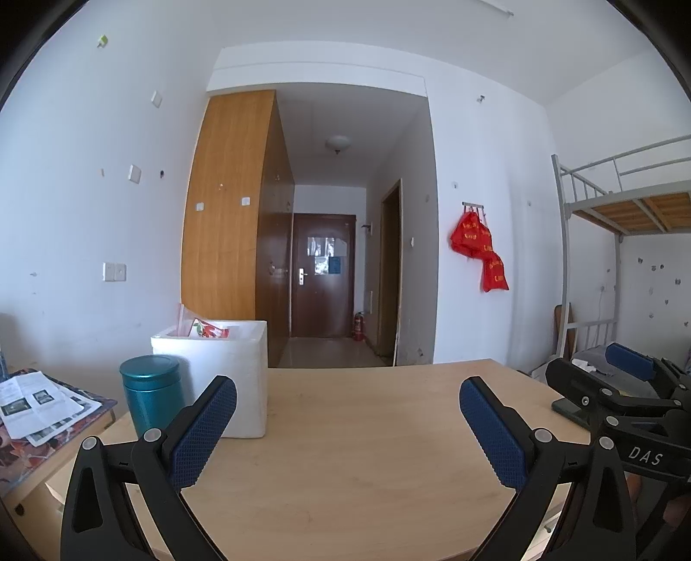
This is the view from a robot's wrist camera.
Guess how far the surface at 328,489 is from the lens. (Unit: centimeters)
Approximately 25.9 centimeters.
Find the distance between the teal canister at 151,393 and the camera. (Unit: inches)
8.8 inches, roughly.
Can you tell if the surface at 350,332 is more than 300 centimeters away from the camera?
yes
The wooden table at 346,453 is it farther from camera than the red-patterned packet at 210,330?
no
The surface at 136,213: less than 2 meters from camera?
yes
